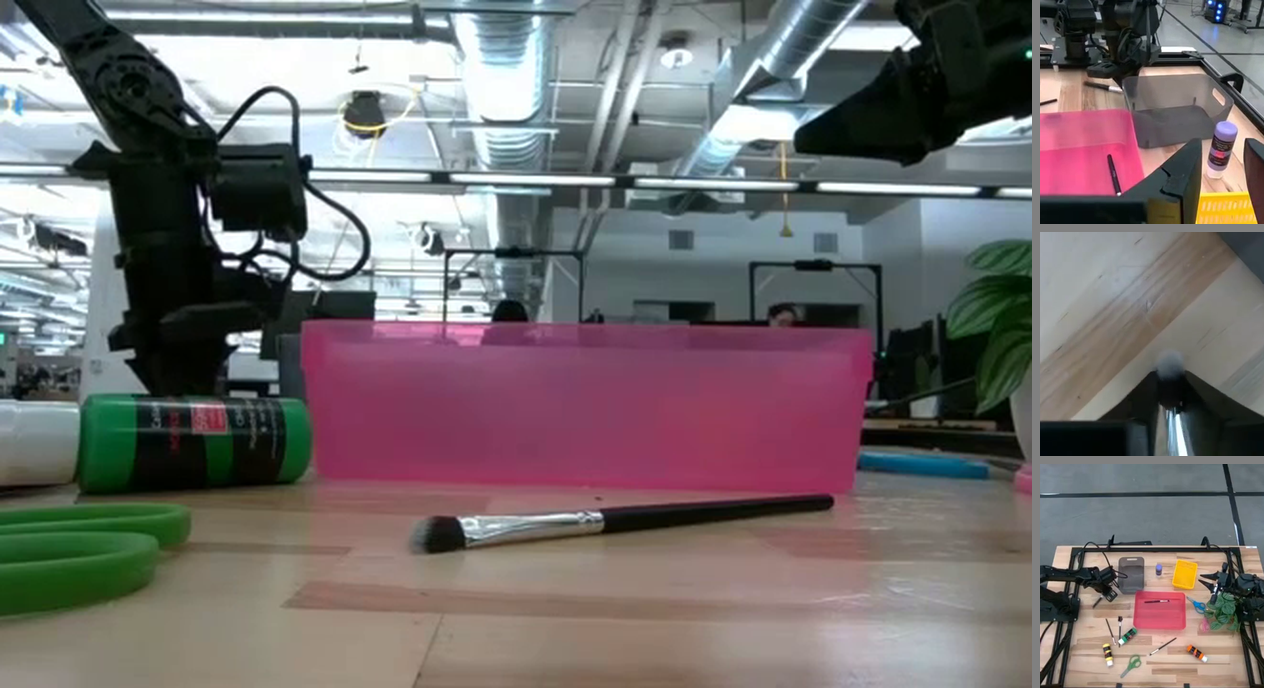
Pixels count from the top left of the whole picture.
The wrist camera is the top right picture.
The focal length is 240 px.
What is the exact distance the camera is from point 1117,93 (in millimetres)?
606

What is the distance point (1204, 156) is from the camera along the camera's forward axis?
1.425 ft

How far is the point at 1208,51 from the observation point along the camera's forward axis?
11.223ft

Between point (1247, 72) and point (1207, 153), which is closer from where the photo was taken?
point (1207, 153)

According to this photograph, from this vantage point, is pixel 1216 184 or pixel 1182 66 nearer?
pixel 1216 184

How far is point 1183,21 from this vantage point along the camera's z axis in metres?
4.743

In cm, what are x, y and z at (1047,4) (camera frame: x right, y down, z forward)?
(-39.4, -41.4, 101.5)

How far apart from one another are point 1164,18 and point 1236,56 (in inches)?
77.48

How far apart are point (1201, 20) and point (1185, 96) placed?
16.010 ft

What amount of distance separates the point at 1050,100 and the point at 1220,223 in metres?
0.427

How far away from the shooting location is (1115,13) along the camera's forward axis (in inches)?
18.36

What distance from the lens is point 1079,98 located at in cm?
57.8

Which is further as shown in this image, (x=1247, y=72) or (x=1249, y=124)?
(x=1247, y=72)

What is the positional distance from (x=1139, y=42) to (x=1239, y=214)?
1.195 feet

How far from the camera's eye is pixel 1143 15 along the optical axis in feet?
1.461

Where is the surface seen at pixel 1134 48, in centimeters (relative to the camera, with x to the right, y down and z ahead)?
(-3.2, -12.9, 50.3)

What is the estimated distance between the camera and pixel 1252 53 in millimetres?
3552

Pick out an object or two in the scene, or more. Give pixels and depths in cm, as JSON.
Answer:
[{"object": "dark handle", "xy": [1103, 87], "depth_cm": 62.1}, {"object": "purple bottle", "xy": [1222, 146], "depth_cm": 34.6}]
